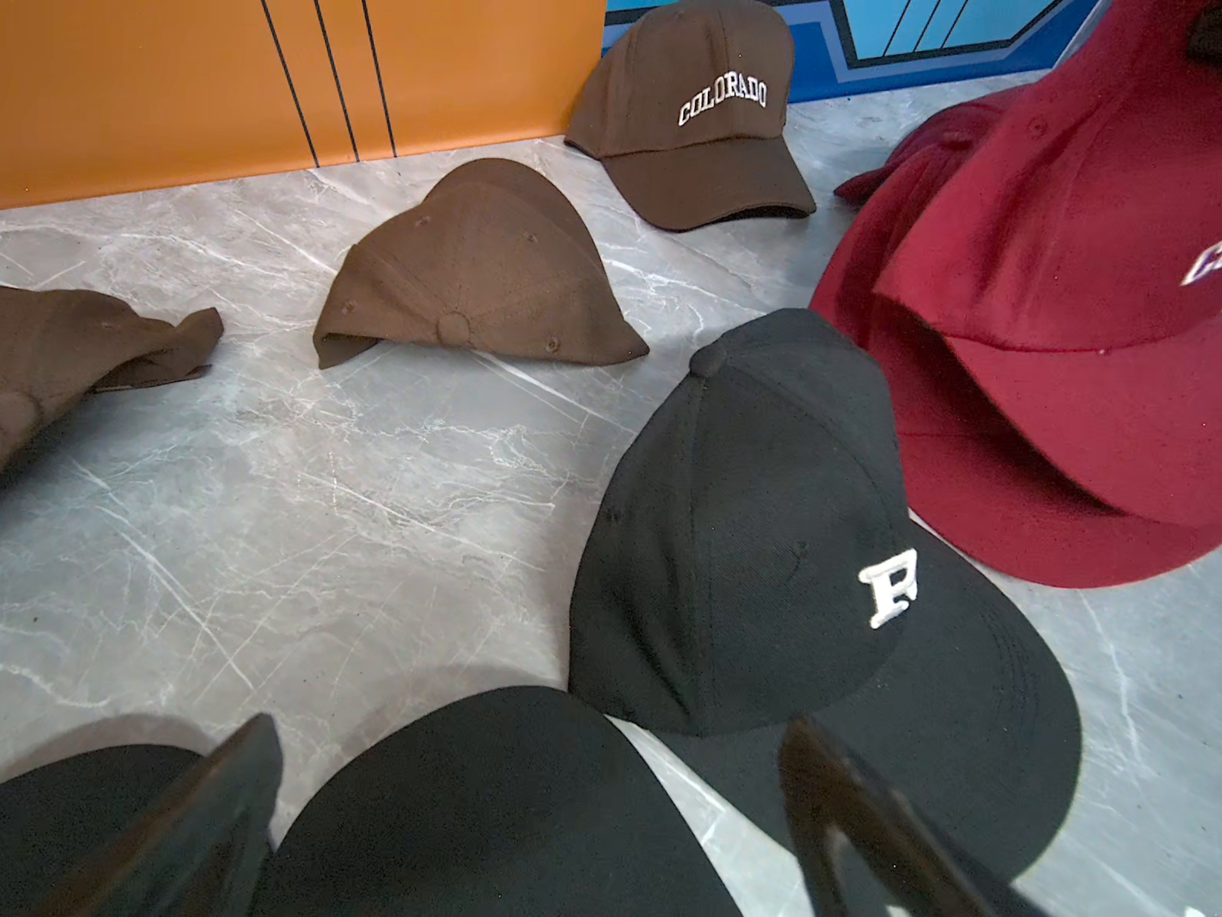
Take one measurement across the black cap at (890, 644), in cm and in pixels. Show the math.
Real size ≈ 22.2 cm
Endpoints: (625, 454), (1075, 778)
Size in the image = √((1075 − 625)² + (778 − 454)²) = 555 px
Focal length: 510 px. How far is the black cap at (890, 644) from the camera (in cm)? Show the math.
Depth = focal length × real size / size in the image = 510 × 22.2 / 555 = 20.4 cm
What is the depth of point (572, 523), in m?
0.285
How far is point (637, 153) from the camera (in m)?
0.440
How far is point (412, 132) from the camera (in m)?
0.485
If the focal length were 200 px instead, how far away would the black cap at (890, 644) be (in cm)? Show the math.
Depth = focal length × real size / size in the image = 200 × 22.2 / 555 = 8.0 cm
